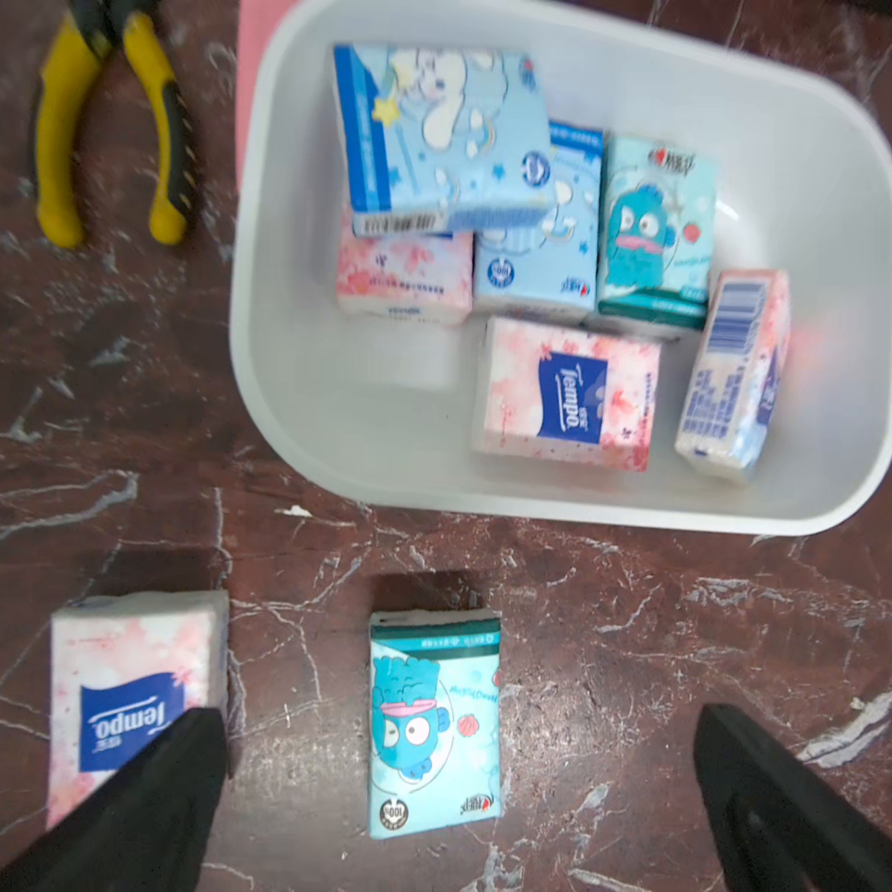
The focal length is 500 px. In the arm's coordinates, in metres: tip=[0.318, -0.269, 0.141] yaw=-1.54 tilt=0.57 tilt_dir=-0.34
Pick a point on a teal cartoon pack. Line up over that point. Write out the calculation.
Teal cartoon pack: at (432, 652)
Where the gripper would land: (394, 584)
Offset right in the image ≈ 0.012 m
Offset up in the image ≈ -0.019 m
Image right, in the arm's axes = (cos(yaw), sin(yaw)) = (cos(-1.54), sin(-1.54)) = (0.031, -1.000)
Image up, in the arm's axes = (-sin(yaw), cos(yaw)) = (1.000, 0.031)
Move = offset right × image right + offset up × image up = 0.012 × (0.031, -1.000) + (-0.019) × (1.000, 0.031) = (-0.019, -0.013) m
New position = tip + move = (0.318, -0.269) + (-0.019, -0.013) = (0.299, -0.282) m
Distance to move = √((-0.019)² + (-0.013)²) = 0.023 m
Lined up before moving (within 0.02 m)? 0.023 ≥ 0.02, so no
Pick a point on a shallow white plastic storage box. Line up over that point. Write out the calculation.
Shallow white plastic storage box: at (358, 392)
Where the gripper would land: (394, 584)
Offset right in the image ≈ -0.016 m
Offset up in the image ≈ 0.079 m
Image right, in the arm's axes = (cos(yaw), sin(yaw)) = (cos(-1.54), sin(-1.54)) = (0.031, -1.000)
Image up, in the arm's axes = (-sin(yaw), cos(yaw)) = (1.000, 0.031)
Move = offset right × image right + offset up × image up = -0.016 × (0.031, -1.000) + 0.079 × (1.000, 0.031) = (0.079, 0.018) m
New position = tip + move = (0.318, -0.269) + (0.079, 0.018) = (0.397, -0.251) m
Distance to move = √(0.079² + 0.018²) = 0.081 m
Lined up before moving (within 0.02 m)? 0.081 ≥ 0.02, so no
